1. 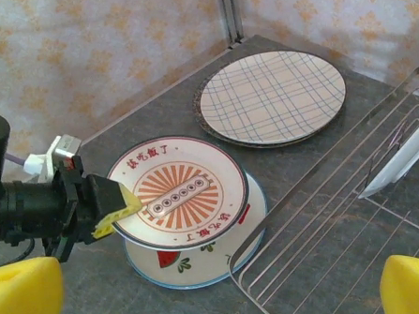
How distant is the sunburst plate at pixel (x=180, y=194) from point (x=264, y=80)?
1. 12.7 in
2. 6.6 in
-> 1.
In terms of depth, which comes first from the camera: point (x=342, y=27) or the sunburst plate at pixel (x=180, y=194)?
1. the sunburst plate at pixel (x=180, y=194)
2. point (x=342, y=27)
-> 1.
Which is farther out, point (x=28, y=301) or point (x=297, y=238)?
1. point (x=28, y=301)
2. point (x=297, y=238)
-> 2.
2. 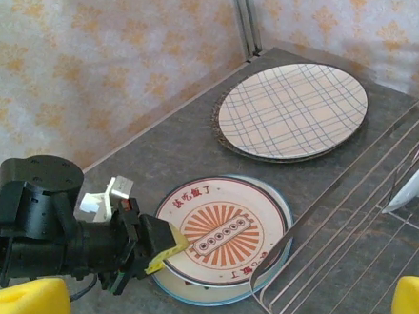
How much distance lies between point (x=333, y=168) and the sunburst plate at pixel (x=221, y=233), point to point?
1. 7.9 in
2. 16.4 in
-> 1.
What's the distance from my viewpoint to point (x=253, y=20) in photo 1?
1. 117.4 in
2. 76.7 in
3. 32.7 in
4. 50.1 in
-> 3.
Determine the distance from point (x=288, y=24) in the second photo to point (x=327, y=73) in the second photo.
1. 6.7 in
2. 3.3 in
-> 1.
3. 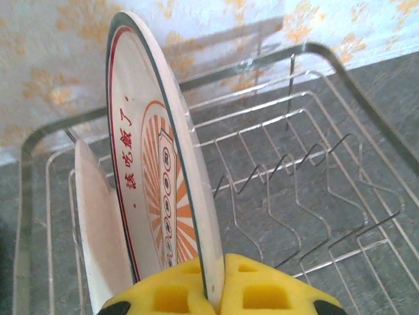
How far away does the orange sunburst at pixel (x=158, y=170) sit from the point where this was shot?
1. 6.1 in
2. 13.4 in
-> 1.
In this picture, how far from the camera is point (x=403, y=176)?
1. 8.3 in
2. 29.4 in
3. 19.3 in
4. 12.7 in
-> 4.
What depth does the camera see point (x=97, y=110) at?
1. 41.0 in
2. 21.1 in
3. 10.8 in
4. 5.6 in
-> 3.
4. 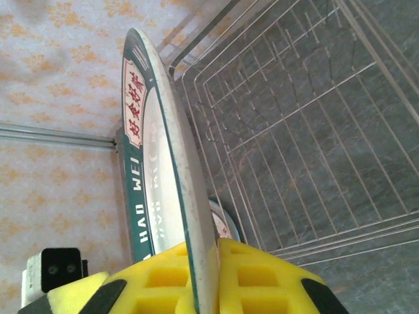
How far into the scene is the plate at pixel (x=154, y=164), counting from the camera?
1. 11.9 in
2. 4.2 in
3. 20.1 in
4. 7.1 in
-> 4.
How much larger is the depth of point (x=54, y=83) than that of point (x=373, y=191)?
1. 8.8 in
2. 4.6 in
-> 1.
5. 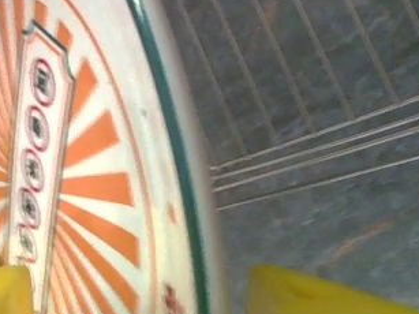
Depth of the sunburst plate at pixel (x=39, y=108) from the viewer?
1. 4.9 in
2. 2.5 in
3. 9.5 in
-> 1.
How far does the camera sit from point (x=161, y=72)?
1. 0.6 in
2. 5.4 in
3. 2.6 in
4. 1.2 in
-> 3.
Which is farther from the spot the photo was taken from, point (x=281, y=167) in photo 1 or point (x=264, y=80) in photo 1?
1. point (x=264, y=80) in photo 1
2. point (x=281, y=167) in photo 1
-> 1.
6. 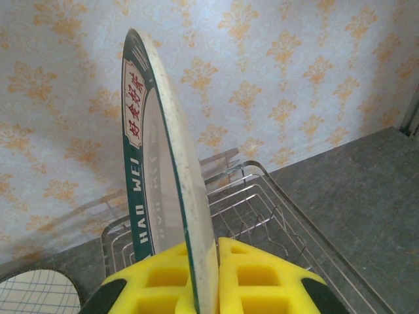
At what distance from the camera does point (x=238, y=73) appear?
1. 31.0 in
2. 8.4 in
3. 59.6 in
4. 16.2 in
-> 4.
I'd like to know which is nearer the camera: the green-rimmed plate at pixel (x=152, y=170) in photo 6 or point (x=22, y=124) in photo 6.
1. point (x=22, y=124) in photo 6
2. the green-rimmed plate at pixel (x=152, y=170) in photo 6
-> 2.
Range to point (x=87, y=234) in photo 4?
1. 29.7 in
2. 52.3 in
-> 1.
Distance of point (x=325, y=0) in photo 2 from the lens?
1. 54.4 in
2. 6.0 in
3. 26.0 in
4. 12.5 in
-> 3.
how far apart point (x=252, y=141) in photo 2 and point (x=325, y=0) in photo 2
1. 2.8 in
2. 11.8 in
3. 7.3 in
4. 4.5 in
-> 2.
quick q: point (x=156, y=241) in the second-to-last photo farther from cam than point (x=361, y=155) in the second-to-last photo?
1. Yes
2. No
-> 2.
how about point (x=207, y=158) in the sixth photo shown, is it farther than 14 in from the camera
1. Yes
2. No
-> 1.
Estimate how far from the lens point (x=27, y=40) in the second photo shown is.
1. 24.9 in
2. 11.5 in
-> 1.
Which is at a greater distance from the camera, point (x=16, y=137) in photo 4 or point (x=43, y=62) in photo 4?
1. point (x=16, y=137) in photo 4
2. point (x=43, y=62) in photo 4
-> 1.
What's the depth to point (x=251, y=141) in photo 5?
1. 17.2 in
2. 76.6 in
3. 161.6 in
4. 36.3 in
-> 1.
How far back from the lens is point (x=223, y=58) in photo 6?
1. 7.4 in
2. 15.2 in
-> 2.
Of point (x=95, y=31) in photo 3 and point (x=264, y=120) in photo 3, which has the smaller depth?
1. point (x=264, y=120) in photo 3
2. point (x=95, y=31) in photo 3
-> 2.
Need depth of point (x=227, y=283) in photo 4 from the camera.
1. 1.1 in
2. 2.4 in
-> 2.
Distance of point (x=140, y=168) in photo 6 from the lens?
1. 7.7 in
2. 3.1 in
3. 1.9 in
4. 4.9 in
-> 1.
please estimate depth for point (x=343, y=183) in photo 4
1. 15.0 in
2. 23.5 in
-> 1.
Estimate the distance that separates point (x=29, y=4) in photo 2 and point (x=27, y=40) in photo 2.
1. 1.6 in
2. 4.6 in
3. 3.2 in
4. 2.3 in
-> 4.
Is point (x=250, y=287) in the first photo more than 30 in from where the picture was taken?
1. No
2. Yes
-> 1.
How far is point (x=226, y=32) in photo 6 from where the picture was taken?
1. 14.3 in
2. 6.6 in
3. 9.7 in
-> 1.
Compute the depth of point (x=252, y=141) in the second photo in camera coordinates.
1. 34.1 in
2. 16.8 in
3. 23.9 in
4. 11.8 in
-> 3.
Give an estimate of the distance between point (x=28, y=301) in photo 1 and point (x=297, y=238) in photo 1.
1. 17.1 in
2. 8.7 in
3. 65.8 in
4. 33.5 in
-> 1.
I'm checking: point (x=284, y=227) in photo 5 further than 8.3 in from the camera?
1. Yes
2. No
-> 1.
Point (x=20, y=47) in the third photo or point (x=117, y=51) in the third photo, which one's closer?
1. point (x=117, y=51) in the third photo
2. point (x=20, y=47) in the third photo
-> 1.
